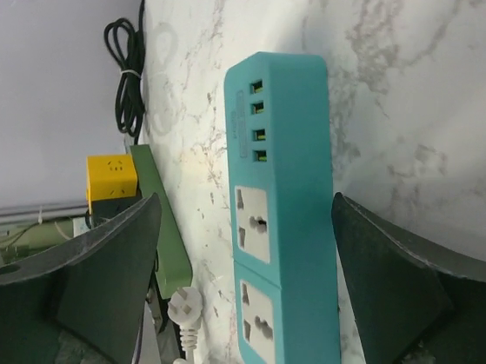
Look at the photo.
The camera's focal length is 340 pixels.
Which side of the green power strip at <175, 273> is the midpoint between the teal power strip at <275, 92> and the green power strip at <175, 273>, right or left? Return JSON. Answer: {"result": "right"}
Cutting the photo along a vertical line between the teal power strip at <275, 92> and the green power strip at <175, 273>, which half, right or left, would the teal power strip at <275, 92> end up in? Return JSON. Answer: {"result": "right"}
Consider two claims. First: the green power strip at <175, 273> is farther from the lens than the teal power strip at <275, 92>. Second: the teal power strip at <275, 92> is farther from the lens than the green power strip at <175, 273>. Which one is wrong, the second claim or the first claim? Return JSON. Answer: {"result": "the second claim"}
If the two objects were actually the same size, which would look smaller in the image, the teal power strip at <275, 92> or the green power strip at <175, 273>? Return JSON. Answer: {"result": "the green power strip"}
